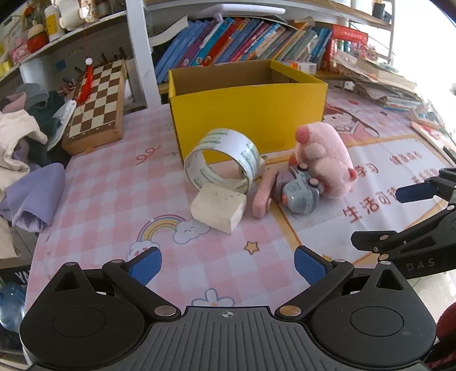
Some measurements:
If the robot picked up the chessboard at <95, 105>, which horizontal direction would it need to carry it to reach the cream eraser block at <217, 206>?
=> right
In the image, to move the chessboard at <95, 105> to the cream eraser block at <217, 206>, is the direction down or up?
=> down
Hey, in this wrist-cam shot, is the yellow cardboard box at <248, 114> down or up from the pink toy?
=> up
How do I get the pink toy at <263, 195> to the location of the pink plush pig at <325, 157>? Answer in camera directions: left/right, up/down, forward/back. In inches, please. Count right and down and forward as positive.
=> 3.1, -1.9, -0.1
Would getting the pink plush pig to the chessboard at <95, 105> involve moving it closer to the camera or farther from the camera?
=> farther
